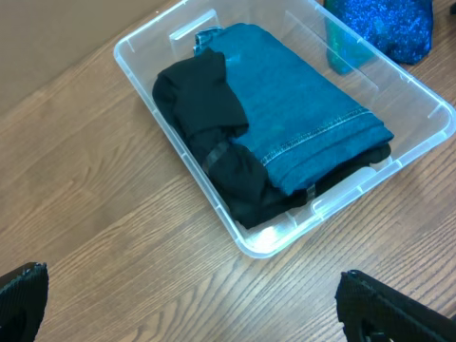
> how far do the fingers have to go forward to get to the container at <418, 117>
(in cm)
~28.7 cm.
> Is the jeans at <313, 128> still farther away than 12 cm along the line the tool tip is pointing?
Yep.
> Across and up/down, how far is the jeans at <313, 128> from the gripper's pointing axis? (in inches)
5.9 in right; 2.0 in down.
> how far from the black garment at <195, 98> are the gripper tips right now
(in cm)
~34.6 cm.
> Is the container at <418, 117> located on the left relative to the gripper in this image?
Nope.
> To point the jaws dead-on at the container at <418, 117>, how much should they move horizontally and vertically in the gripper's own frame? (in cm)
26.7 cm right; 3.0 cm down.
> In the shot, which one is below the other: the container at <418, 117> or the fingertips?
The fingertips.
